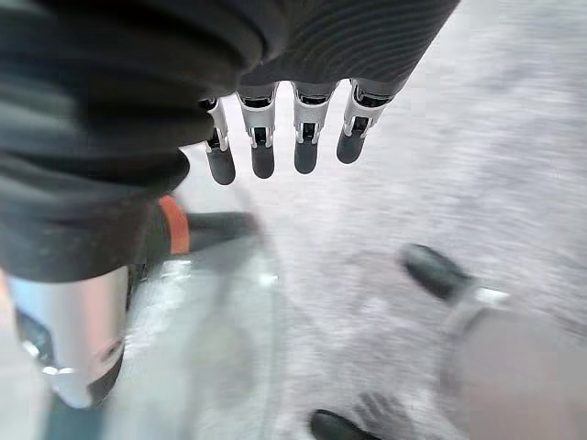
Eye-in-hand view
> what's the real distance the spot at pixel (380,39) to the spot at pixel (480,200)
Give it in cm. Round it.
60
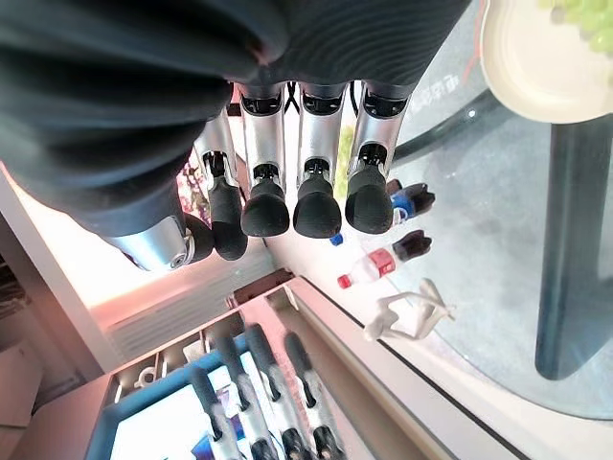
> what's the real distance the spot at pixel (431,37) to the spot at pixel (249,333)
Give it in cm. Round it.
20
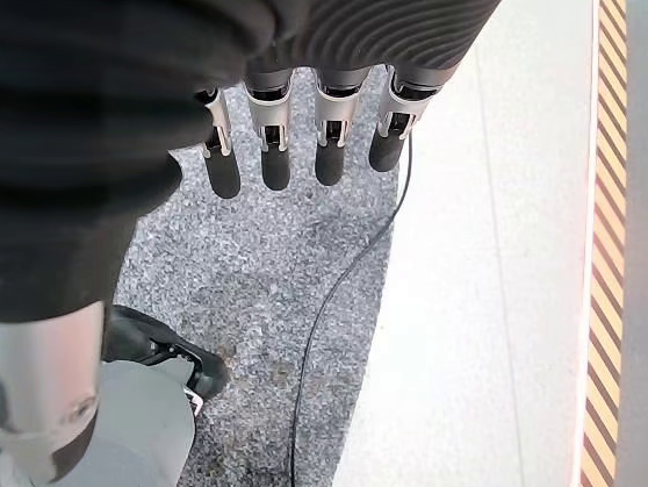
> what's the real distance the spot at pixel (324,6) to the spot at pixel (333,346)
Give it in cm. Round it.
52
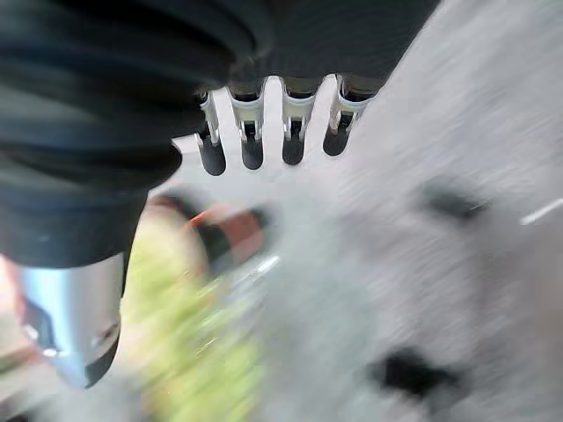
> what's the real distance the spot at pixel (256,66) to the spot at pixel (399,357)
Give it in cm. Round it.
70
